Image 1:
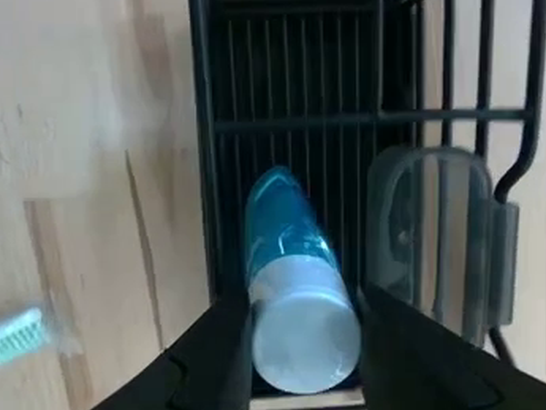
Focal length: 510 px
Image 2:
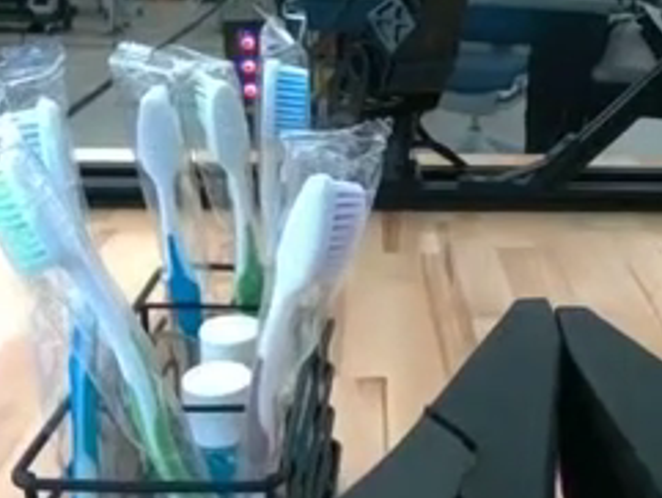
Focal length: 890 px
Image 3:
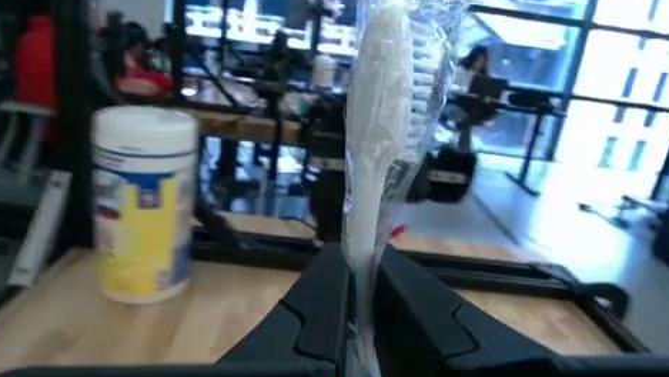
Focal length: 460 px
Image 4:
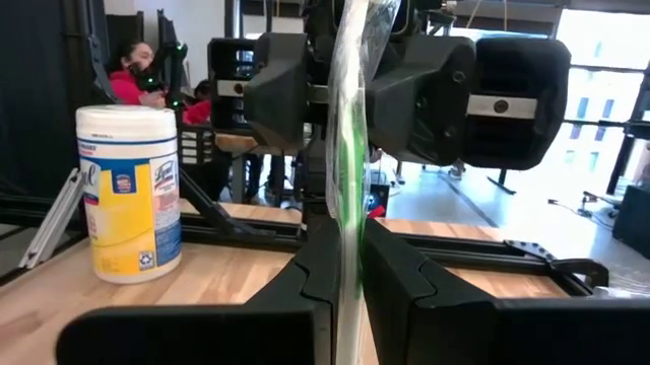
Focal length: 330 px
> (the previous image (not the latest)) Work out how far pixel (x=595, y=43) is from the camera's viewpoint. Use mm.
Around 4401 millimeters.
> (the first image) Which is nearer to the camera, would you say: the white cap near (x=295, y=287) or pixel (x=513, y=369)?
The nearer one is pixel (x=513, y=369).
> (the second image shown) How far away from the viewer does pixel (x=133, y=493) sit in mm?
Maybe 274 millimeters.
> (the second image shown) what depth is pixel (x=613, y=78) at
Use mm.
That's 979 millimeters.
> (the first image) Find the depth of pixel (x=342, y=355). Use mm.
About 97 millimeters.
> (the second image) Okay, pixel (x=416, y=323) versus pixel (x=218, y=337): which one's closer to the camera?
Pixel (x=218, y=337), it seems.
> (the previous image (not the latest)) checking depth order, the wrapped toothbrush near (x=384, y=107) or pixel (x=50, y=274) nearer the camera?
The wrapped toothbrush near (x=384, y=107) is closest.
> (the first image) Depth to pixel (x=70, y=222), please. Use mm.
Around 211 millimeters.
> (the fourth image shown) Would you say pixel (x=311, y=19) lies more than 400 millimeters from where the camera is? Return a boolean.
False
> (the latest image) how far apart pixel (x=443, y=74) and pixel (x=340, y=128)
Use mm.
approx 79 millimeters
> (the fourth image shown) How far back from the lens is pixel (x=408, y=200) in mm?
3145 millimeters.
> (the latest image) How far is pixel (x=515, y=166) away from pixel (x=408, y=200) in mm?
The distance is about 3067 millimeters.
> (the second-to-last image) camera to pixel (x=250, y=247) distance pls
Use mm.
The depth is 659 millimeters.
